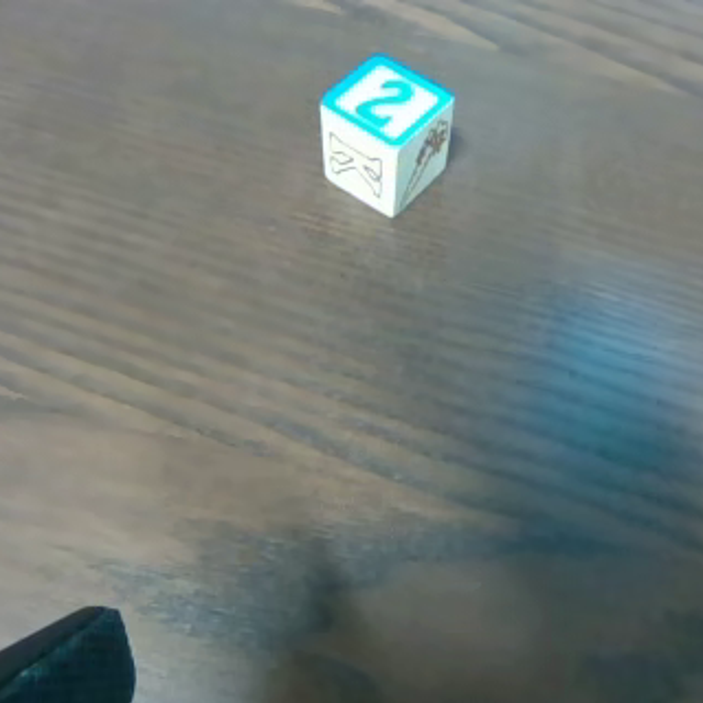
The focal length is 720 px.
After going 10 inches forward, am I still short of the white cube at (385, 110)? no
Tell me how to nudge the arm so it's aiming right at the white cube at (385, 110). I need it in inches. 0.7 inches to the left; 2.2 inches up
